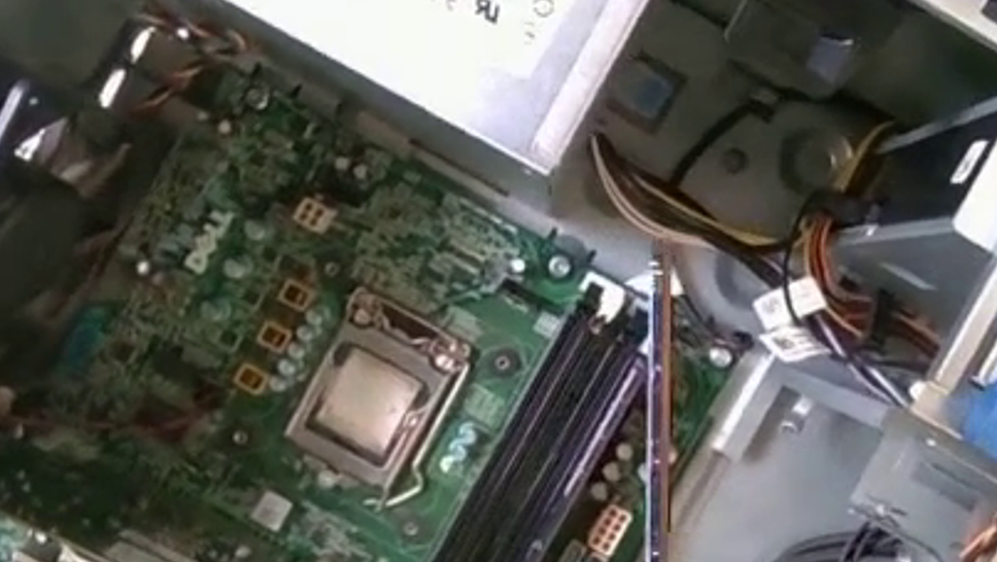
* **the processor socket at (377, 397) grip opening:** 5.0 cm
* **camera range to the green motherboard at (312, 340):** 37.8 cm
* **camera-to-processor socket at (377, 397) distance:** 37.7 cm
